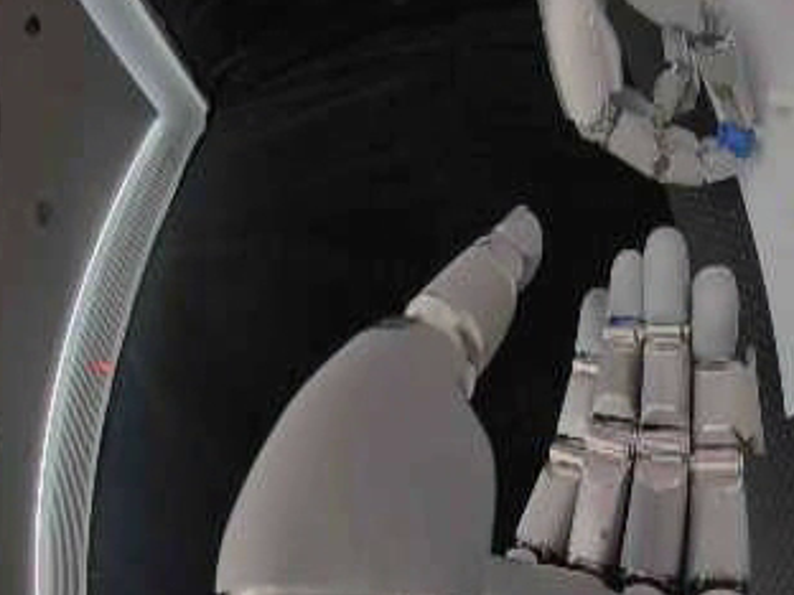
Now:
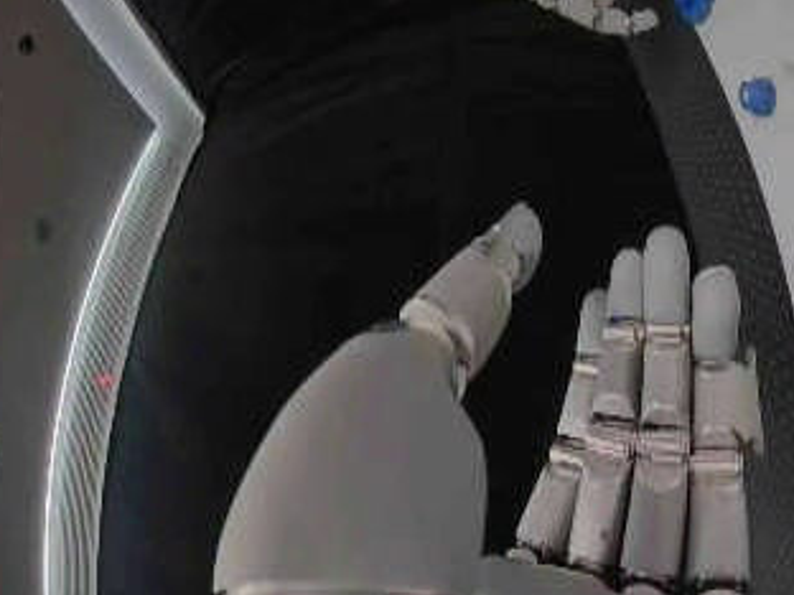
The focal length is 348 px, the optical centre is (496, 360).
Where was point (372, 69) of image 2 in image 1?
[376, 69]
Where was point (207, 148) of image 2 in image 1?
[209, 140]
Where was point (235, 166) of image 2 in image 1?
[236, 160]
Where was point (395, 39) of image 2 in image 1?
[399, 39]
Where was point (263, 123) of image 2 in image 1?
[265, 118]
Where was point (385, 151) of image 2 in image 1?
[387, 152]
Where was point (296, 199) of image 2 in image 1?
[297, 196]
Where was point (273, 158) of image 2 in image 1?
[275, 154]
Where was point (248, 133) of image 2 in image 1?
[250, 127]
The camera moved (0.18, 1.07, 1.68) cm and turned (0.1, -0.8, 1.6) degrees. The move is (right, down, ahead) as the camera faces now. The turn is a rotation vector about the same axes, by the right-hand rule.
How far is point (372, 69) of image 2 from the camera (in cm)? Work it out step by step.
Match in image 1: (376, 69)
Lens distortion: too large to triangulate
Depth by eye: about 117.4 cm
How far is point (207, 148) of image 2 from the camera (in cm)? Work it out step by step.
Match in image 1: (209, 140)
Lens distortion: too large to triangulate
Depth by eye: about 125.6 cm
